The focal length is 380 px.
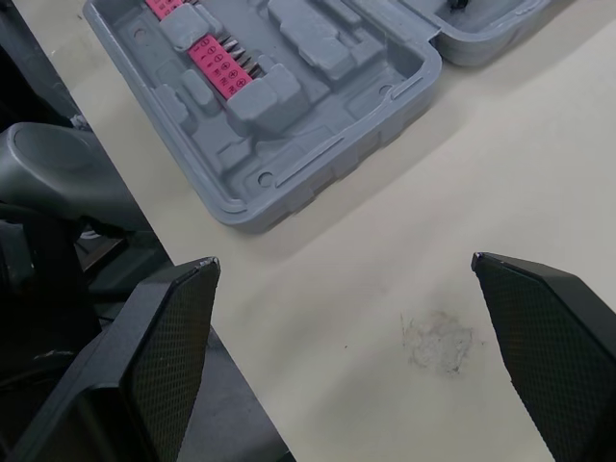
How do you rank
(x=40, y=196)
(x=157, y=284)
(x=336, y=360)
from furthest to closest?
(x=40, y=196) > (x=336, y=360) > (x=157, y=284)

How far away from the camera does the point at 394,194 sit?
0.166m

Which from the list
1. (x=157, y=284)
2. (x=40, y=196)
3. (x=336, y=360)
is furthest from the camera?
(x=40, y=196)

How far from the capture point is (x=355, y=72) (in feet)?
0.583

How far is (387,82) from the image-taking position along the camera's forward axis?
0.175 meters

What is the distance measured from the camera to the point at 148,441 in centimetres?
6.1

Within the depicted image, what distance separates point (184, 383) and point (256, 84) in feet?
0.479

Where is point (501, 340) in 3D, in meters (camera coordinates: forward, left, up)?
(0.090, -0.046, -0.025)

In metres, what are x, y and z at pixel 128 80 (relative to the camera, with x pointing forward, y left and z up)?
(0.202, 0.096, 0.083)

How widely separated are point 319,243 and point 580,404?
114mm

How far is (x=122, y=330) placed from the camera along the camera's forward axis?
2.52 inches

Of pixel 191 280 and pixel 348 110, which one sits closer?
pixel 191 280

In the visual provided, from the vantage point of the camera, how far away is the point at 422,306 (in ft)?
0.491

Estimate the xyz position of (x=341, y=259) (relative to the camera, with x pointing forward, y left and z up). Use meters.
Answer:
(0.163, -0.014, -0.010)

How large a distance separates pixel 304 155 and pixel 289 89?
0.107ft

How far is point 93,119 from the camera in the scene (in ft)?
0.750

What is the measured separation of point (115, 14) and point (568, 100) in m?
0.262

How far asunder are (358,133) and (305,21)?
7.7cm

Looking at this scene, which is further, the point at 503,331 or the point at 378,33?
the point at 378,33

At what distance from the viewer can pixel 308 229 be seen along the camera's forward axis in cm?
17.0

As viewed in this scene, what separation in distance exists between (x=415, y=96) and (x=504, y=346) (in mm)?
107

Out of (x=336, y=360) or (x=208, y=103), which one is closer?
(x=336, y=360)

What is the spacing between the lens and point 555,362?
0.069 meters
